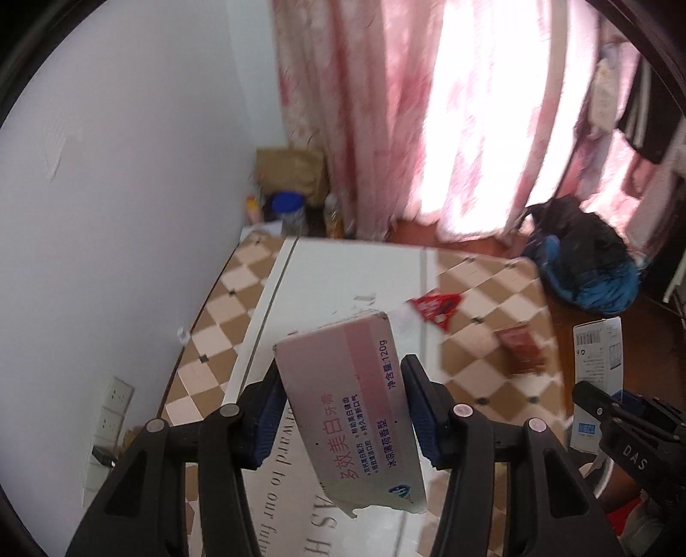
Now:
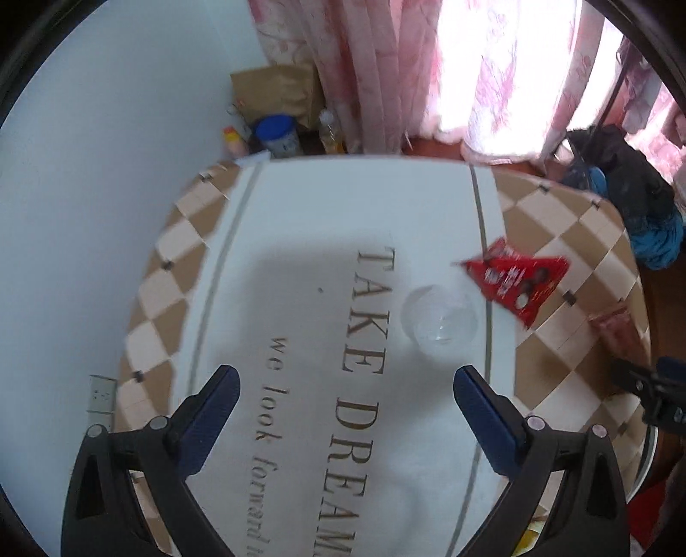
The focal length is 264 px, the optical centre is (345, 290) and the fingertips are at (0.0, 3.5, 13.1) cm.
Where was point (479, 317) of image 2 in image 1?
[418, 328]
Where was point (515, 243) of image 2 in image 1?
[443, 291]
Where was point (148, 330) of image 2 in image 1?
[216, 330]
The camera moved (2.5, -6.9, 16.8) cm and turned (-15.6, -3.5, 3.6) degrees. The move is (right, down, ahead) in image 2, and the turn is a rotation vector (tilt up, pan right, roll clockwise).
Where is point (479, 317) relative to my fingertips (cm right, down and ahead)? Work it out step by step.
Match in image 1: (418, 328)
Lens distortion: small
Corrected for the turn = (418, 328) rotated by (15.6, 3.5, -3.6) degrees = (436, 250)
Parallax in y = 250 - 317 = -67 px
Pixels from centre = 250 - 290 = -40 px
Depth = (focal length * move down - pixels from centre * move ahead) / parallax = (264 * (-6.9) - (-40) * 16.8) / (-67) = (-1821.6 - (-672)) / (-67) = -1149.6 / (-67) = 17.2 cm
Right of the camera: about 9.6 cm
Down from the camera: about 1.9 cm
Offset = (right, down, depth) - fingertips = (9.6, 1.9, 17.2) - (0.0, 3.5, 13.1) = (9.6, -1.6, 4.1) cm
Between the fingers? no
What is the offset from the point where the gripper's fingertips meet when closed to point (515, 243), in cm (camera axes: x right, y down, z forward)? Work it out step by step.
Match in image 1: (443, 291)
Lens distortion: too large to triangulate
Estimated depth: about 18.4 cm
Right of the camera: about 14.1 cm
Down from the camera: about -3.9 cm
Offset = (right, down, depth) - fingertips = (14.1, -3.9, 18.4) - (0.0, 3.5, 13.1) = (14.1, -7.4, 5.3) cm
Between the fingers? no
